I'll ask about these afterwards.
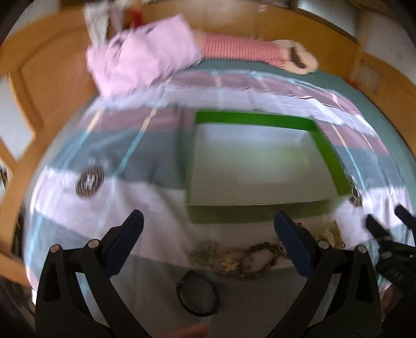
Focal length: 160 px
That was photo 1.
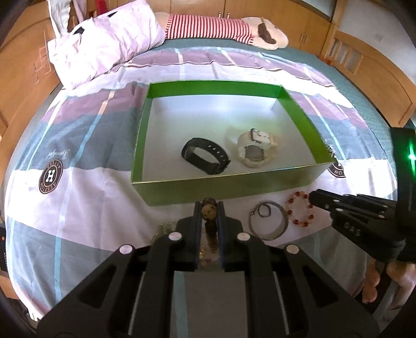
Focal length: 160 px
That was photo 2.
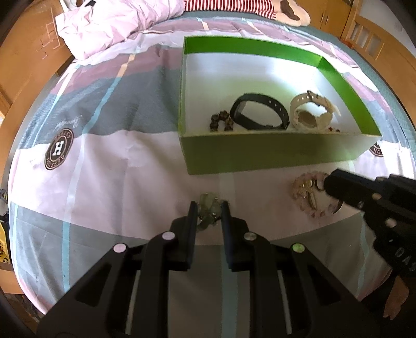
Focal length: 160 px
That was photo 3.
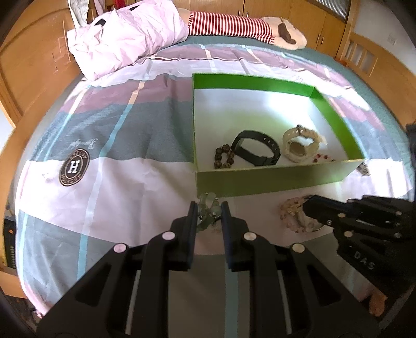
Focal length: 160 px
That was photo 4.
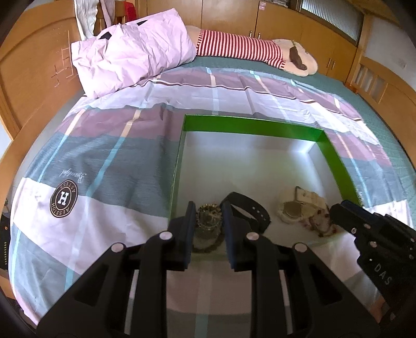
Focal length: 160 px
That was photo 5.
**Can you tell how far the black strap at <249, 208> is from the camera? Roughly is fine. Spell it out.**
eighteen centimetres

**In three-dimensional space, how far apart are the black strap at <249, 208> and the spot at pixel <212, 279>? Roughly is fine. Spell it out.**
ten centimetres

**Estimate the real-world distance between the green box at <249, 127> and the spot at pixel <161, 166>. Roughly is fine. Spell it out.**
seventeen centimetres

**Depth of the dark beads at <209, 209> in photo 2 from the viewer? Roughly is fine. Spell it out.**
eleven centimetres

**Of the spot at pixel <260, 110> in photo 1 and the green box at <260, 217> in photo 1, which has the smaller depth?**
the green box at <260, 217> in photo 1

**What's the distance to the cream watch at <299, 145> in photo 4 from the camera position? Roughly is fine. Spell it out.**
twenty-four centimetres

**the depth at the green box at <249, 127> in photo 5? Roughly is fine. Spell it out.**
twenty-six centimetres

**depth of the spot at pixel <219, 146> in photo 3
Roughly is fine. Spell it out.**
twelve centimetres

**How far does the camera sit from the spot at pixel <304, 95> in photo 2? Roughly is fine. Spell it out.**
forty-three centimetres

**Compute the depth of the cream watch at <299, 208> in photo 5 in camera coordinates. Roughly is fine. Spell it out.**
twenty-one centimetres

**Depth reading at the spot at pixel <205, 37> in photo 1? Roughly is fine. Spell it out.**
seventy-six centimetres

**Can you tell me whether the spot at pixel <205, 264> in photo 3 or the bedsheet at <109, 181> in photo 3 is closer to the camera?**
the spot at pixel <205, 264> in photo 3

